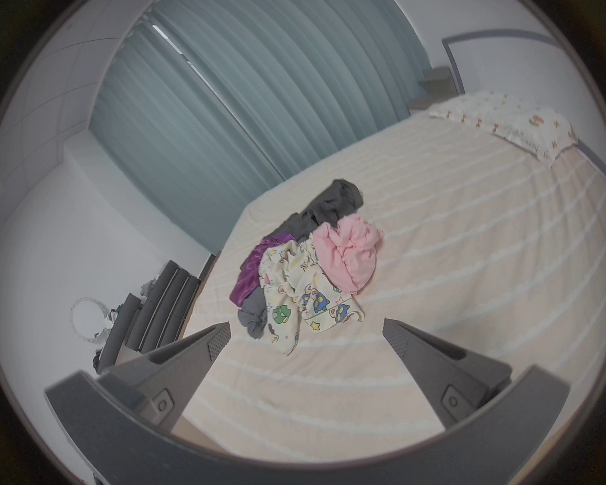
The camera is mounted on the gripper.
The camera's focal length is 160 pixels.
I'm wondering how far pixel column 333, row 122 is from pixel column 273, row 323. Report lengths in cm. No need to be exact. Format: JSON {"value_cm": 141}
the depth at pixel column 333, row 122, in cm? No need to be exact. Format: JSON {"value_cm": 111}
Of the two, pixel column 169, row 170 and pixel column 347, row 138, which one is farther back? Format: JSON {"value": "pixel column 169, row 170"}
camera distance: pixel column 218, row 120 less than pixel column 273, row 323? Format: JSON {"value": false}
camera to pixel column 222, row 110 distance pls
Report lengths in cm. No need to be exact. Format: JSON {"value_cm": 104}
Pixel column 204, row 173 is how far from the camera, in cm? No need to be exact. Format: JSON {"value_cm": 144}
Can you estimate how far pixel column 204, row 173 is from pixel column 169, row 170, in cm? No need to be exact. Format: JSON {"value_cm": 47}
How far are pixel column 222, row 110 and pixel column 347, row 138 from each other, in cm? No need to be exact. Format: JSON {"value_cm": 108}
